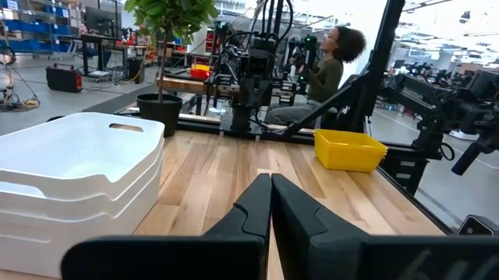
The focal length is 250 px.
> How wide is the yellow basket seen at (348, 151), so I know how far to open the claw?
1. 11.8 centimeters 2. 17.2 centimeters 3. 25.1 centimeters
2
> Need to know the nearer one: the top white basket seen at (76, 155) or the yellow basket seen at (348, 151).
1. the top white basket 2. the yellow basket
1
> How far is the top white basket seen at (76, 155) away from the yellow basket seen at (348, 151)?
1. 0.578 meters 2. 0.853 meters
1
